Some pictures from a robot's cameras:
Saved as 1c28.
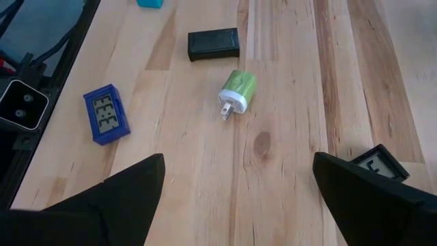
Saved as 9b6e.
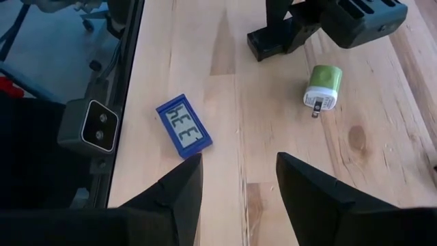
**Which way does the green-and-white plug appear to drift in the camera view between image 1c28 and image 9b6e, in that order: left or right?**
Right

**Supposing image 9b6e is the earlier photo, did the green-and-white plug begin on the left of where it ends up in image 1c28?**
No

